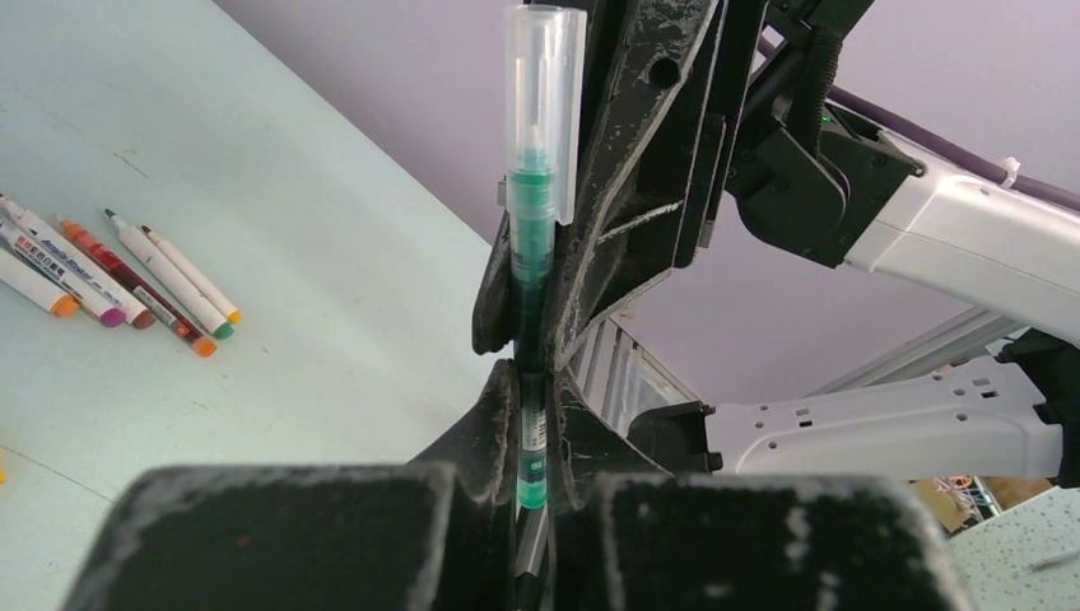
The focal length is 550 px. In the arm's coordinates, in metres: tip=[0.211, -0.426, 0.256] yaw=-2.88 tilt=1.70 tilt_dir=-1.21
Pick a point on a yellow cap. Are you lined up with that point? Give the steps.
Yellow cap: pixel (65, 306)
Where the gripper would land if it went straight down: (534, 371)
Error right in the image: about -0.148 m
Error up in the image: about 0.129 m
Image right, in the arm's axes = (cos(yaw), sin(yaw)) = (cos(-2.88), sin(-2.88)) = (-0.966, -0.259)
Image up, in the arm's axes = (-sin(yaw), cos(yaw)) = (0.259, -0.966)
Move = error right * image right + error up * image up = -0.148 * (-0.966, -0.259) + 0.129 * (0.259, -0.966) = (0.176, -0.086) m
Goal = tip + move = (0.211, -0.426) + (0.176, -0.086) = (0.387, -0.512) m
Distance to move = sqrt(0.176^2 + (-0.086)^2) = 0.196 m
Lined up (within 0.02 m)? 0.196 >= 0.02, so no
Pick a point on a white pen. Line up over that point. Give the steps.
White pen: pixel (136, 242)
Where the gripper would land if it went straight down: (534, 371)
Error right in the image: about -0.144 m
Error up in the image: about 0.191 m
Image right, in the arm's axes = (cos(yaw), sin(yaw)) = (cos(-2.88), sin(-2.88)) = (-0.966, -0.259)
Image up, in the arm's axes = (-sin(yaw), cos(yaw)) = (0.259, -0.966)
Move = error right * image right + error up * image up = -0.144 * (-0.966, -0.259) + 0.191 * (0.259, -0.966) = (0.189, -0.147) m
Goal = tip + move = (0.211, -0.426) + (0.189, -0.147) = (0.400, -0.573) m
Distance to move = sqrt(0.189^2 + (-0.147)^2) = 0.239 m
Lined up to begin with (within 0.02 m)? 0.239 >= 0.02, so no
